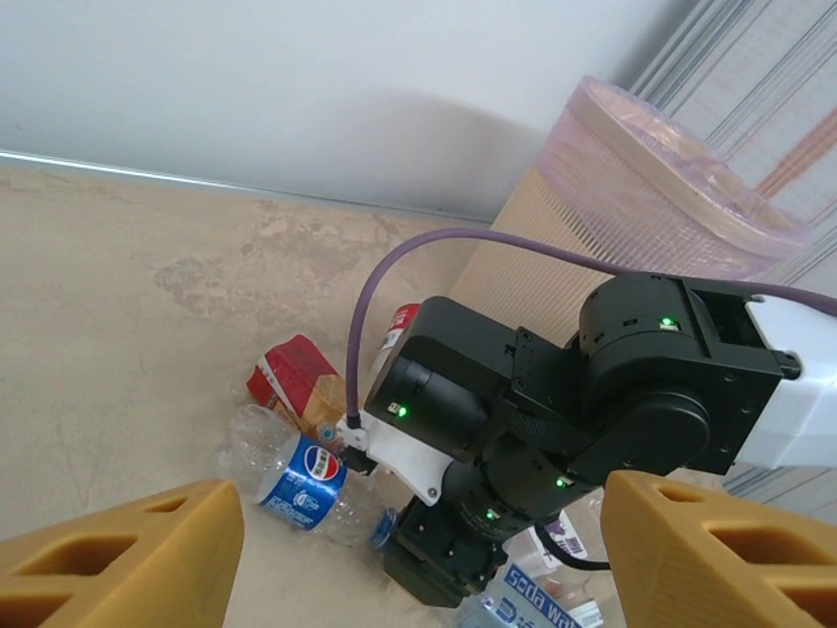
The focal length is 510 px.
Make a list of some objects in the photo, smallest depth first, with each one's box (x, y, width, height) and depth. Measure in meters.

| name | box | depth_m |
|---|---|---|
| clear soda water bottle | [213, 404, 183, 143] | 0.339 |
| red snack bag | [247, 335, 98, 114] | 0.400 |

